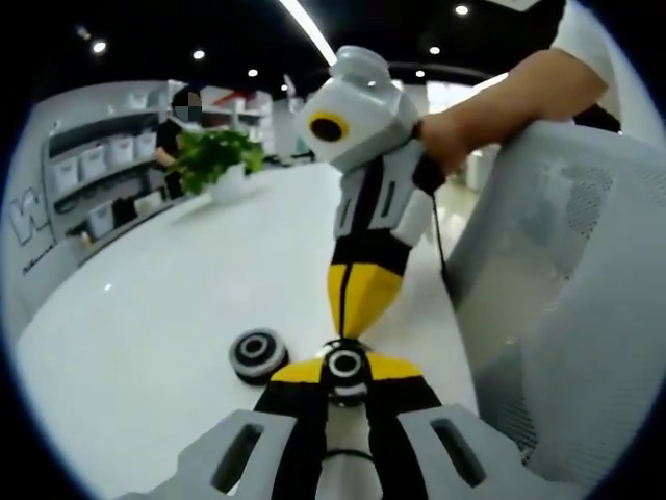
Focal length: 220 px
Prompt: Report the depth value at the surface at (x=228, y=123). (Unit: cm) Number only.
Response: 279.2

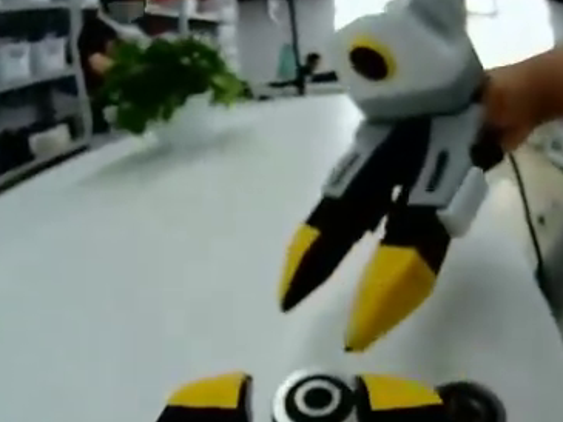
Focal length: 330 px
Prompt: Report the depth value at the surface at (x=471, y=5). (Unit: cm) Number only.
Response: 367.1

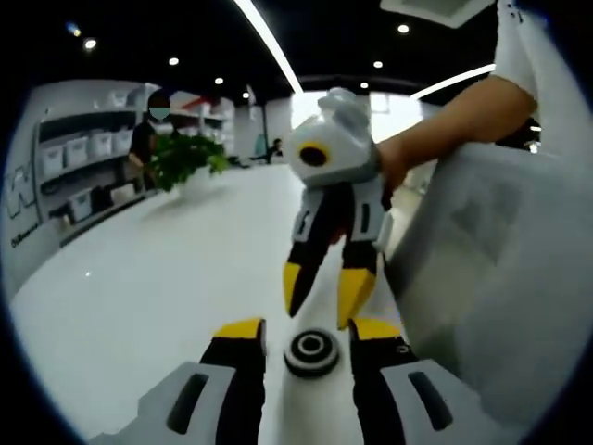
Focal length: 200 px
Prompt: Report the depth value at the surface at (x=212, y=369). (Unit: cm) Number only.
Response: 5.5

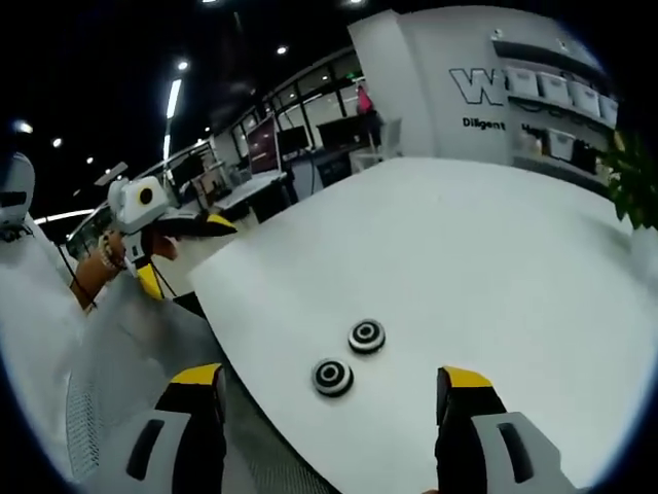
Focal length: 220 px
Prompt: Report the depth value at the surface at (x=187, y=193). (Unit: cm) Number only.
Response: 318.8

